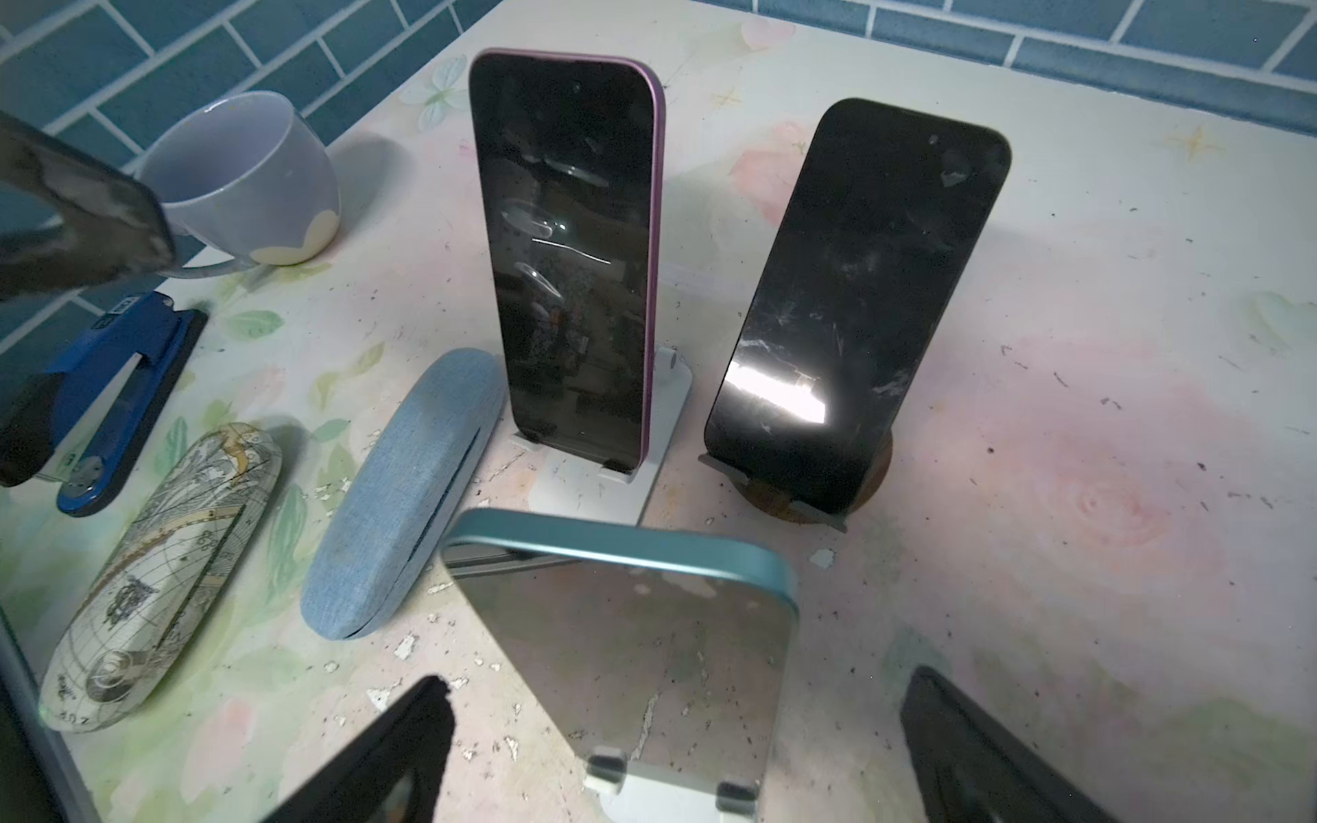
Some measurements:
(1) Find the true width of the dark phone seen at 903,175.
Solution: A gripper closing on the dark phone seen at 903,175 needs an opening of about 2.8 in.
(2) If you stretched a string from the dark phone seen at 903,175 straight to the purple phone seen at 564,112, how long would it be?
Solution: The dark phone seen at 903,175 and the purple phone seen at 564,112 sit about 5.0 in from each other.
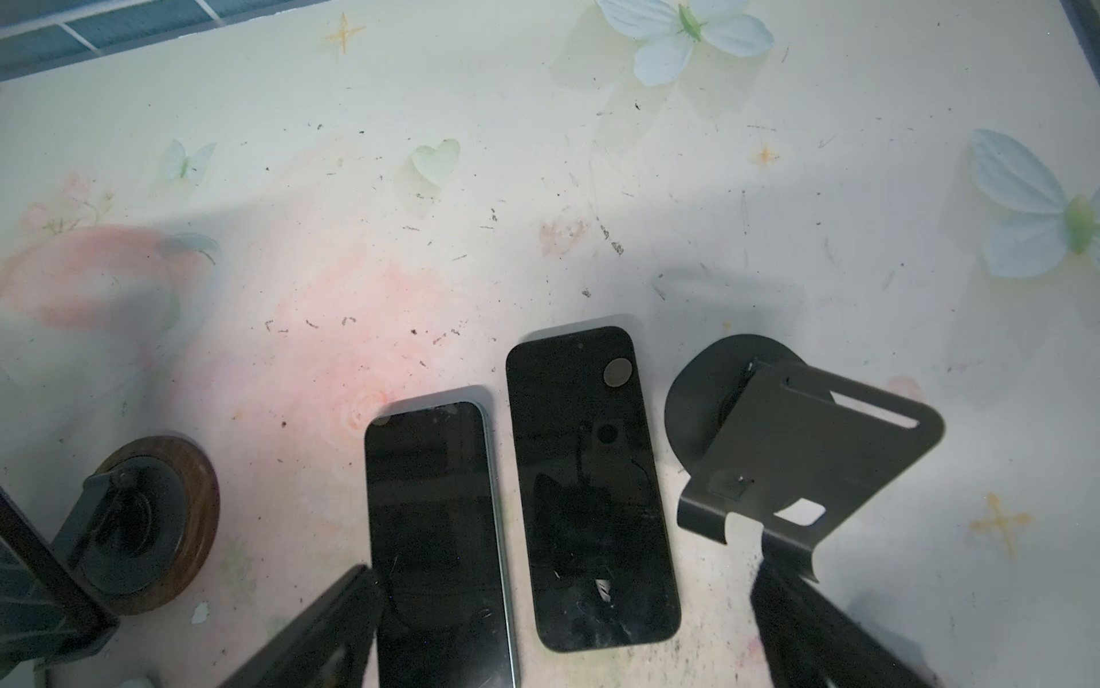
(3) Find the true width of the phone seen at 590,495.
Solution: A gripper closing on the phone seen at 590,495 needs an opening of about 2.8 in.
